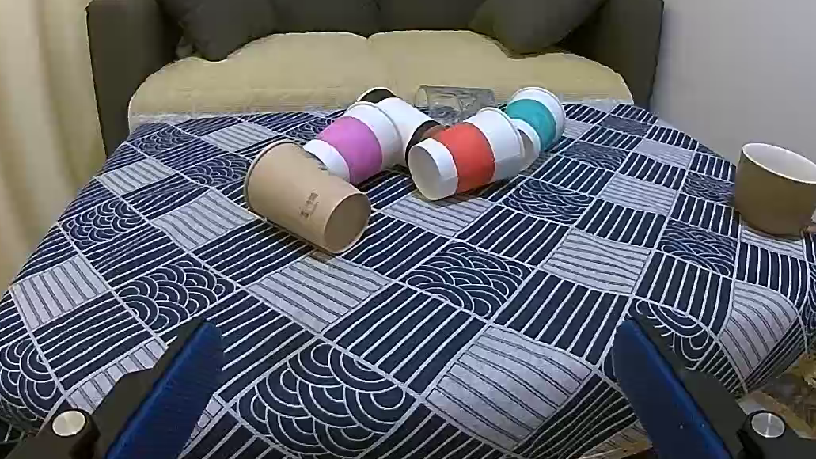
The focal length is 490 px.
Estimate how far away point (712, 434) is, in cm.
6.5
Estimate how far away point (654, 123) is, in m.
0.680
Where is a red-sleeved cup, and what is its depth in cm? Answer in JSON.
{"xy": [467, 157], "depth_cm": 43.2}
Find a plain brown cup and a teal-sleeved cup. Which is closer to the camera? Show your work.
Plain brown cup: pixel (306, 207), depth ≈ 35.3 cm
Teal-sleeved cup: pixel (536, 120), depth ≈ 50.5 cm
Depths: 35.3 < 50.5
Closer: plain brown cup
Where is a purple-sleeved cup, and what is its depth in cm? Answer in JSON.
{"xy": [350, 149], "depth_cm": 43.2}
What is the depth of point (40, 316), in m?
0.266
